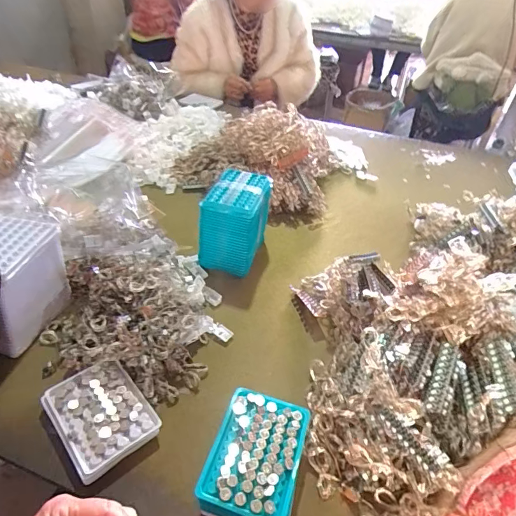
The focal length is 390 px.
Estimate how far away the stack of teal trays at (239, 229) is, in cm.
72.3
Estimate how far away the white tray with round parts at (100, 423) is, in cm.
48.4
